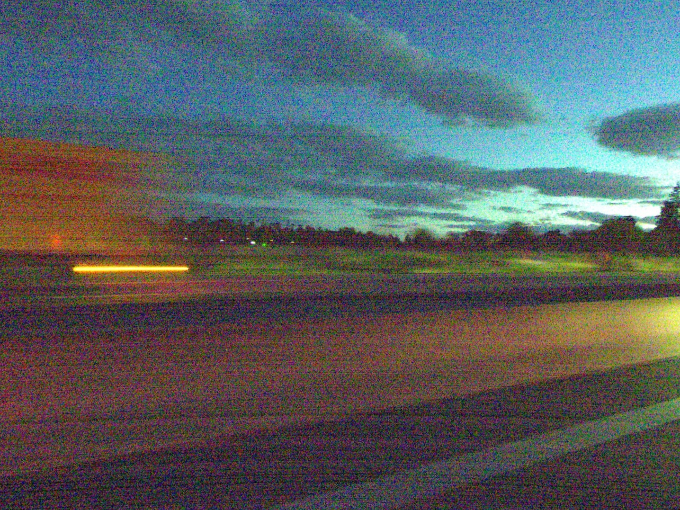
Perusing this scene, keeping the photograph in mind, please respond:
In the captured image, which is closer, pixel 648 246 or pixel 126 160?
pixel 126 160

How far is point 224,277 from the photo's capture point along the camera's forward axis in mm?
20216

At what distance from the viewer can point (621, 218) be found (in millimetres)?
55242

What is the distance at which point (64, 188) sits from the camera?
13.0 meters

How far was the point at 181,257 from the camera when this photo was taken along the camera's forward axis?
48.4 ft

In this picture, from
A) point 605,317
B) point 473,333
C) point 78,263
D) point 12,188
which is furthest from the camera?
point 78,263

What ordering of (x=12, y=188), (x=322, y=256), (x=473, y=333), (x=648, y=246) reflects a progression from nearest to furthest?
(x=473, y=333) < (x=12, y=188) < (x=322, y=256) < (x=648, y=246)

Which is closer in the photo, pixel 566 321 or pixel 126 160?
pixel 566 321

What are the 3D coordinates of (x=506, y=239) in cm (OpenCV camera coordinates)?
(1720, -155, 4755)

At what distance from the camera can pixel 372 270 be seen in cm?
2721

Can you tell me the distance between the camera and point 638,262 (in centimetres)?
4309

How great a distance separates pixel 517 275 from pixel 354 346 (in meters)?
24.0

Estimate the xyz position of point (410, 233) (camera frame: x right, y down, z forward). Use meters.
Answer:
(6.57, -1.92, 42.83)

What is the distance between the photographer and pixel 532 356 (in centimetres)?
532

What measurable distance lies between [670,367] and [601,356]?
96 cm

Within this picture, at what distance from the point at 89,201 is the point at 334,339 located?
11.7 metres

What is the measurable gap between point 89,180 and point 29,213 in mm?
1692

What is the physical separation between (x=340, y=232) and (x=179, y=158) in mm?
25587

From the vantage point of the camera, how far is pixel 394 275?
23865 millimetres

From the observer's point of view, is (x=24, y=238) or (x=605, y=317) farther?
(x=24, y=238)

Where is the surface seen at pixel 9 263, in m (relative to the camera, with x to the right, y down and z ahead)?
(-8.95, 0.20, 12.88)

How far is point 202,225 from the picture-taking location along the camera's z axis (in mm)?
14788

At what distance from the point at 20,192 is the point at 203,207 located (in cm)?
471
